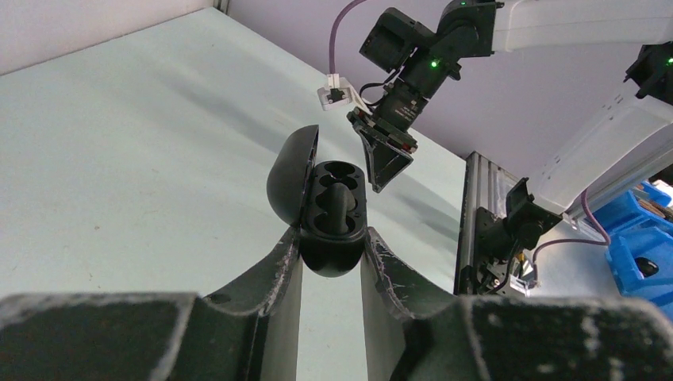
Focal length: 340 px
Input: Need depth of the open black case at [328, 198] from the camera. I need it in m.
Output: 0.127
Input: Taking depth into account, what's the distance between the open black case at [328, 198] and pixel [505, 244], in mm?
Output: 546
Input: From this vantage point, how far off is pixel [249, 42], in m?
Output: 0.764
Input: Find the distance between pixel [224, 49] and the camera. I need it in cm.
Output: 70.4
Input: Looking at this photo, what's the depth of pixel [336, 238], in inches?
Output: 4.6
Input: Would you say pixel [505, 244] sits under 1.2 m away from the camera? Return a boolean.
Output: true
